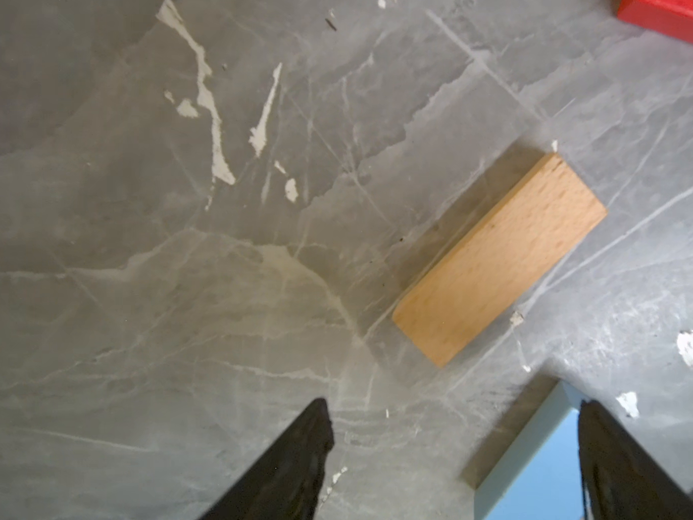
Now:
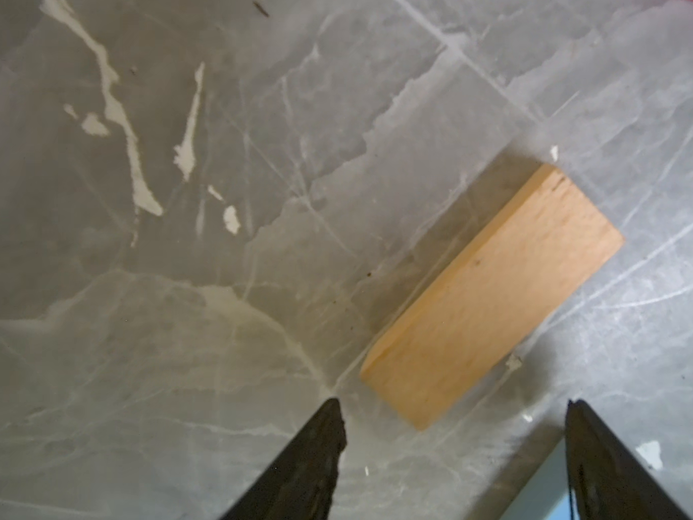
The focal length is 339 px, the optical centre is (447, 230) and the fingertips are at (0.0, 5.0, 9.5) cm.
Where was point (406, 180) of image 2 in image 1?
[436, 163]
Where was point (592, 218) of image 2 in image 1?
[583, 193]
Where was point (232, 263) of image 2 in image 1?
[288, 226]
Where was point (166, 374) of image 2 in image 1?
[222, 321]
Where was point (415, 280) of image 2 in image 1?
[439, 245]
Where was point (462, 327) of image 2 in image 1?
[477, 278]
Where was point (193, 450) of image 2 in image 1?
[237, 390]
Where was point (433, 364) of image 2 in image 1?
[452, 310]
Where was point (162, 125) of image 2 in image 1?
[243, 110]
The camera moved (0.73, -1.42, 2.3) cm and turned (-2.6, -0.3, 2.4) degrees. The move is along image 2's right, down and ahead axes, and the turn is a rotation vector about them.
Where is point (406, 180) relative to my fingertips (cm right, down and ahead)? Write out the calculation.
In image 1: (436, 163)
Lens distortion: small
Without the rotation = (436, 163) rotated by (2.6, 0.3, -2.4) degrees = (435, 147)
Shift in y = 147 - 180 = -33 px
Pixels from centre = 147 - 230 = -83 px
Depth = (focal length * move down - pixels from centre * move ahead) / shift = (339 * (-1.42) - (-83) * 2.3) / (-33) = (-481.38 - (-190.9)) / (-33) = -290.48 / (-33) = 8.8 cm
Right of the camera = (x - centre x) * depth / focal length = (406 - 447) * 8.8 / 339 = -1.1 cm
Down from the camera = (y - centre y) * depth / focal length = (180 - 230) * 8.8 / 339 = -1.3 cm
Offset = (right, down, depth) - fingertips = (-1.1, -1.3, 8.8) - (0.0, 5.0, 9.5) = (-1.1, -6.3, -0.7) cm
Between the fingers? no
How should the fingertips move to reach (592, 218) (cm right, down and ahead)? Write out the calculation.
In image 1: (583, 193)
Lens distortion: small, but non-square pixels can throw off triangulation
Depth: about 8.0 cm
Right of the camera = (x - centre x) * depth / focal length = (592 - 447) * 8.0 / 339 = 3.4 cm
Down from the camera = (y - centre y) * depth / focal length = (218 - 230) * 8.0 / 339 = -0.3 cm
Offset = (right, down, depth) - fingertips = (3.4, -0.3, 8.0) - (0.0, 5.0, 9.5) = (3.4, -5.3, -1.5) cm
Between the fingers? no
